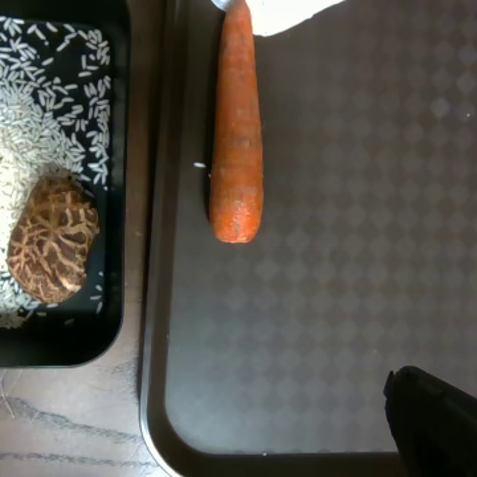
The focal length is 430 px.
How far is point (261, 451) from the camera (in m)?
0.26
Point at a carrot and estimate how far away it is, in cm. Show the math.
Pixel: (239, 163)
Opposite edges: (215, 120), (260, 123)
Size in the image = √((260 - 215)² + (123 - 120)²) = 45 px
Physical size ≈ 2.4 cm
Distance from the camera = focal length · physical size / size in the image = 430 · 2.4 / 45 = 22.9 cm
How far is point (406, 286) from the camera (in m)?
0.27
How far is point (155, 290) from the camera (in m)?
0.24
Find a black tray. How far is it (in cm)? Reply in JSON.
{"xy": [398, 270], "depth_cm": 26.7}
